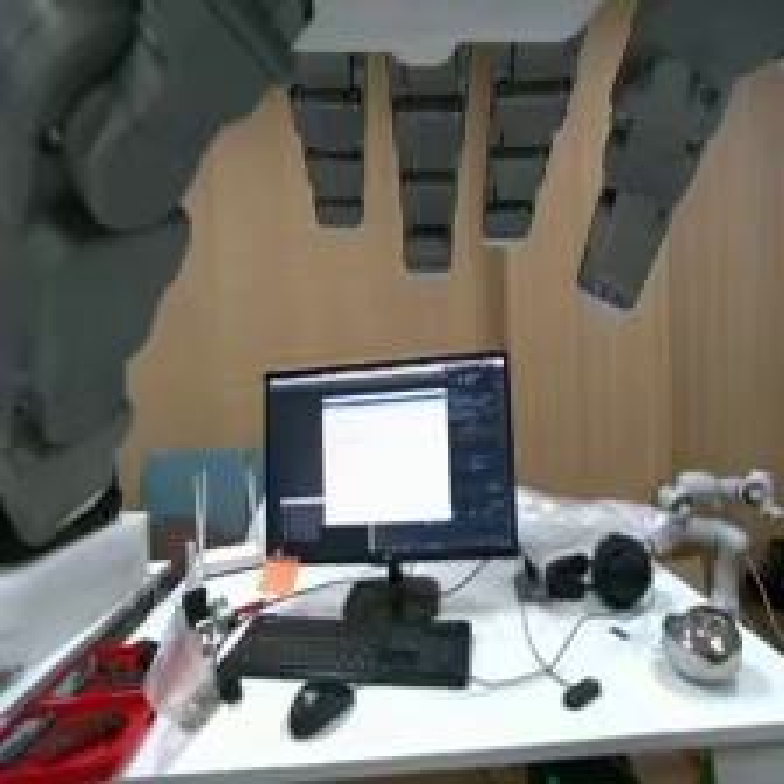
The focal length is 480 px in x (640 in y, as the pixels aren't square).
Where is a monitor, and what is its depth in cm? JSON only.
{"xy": [393, 463], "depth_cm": 104.0}
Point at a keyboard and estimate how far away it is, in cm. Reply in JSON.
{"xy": [274, 645], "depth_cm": 90.1}
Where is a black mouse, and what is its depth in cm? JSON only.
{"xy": [316, 705], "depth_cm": 71.4}
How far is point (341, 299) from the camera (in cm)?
275.7
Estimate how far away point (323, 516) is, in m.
1.050
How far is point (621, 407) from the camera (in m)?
2.561
